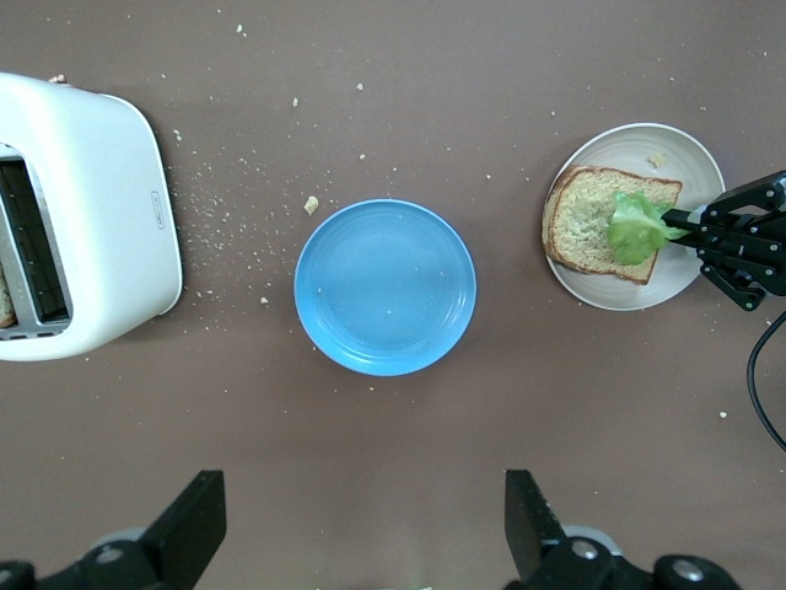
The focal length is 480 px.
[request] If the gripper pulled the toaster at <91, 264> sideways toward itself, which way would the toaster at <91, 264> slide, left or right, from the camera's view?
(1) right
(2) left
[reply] (1)
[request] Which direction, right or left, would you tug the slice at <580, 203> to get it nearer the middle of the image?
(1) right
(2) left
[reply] (2)
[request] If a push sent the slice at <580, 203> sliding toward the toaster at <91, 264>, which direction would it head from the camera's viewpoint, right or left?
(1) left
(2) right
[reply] (1)
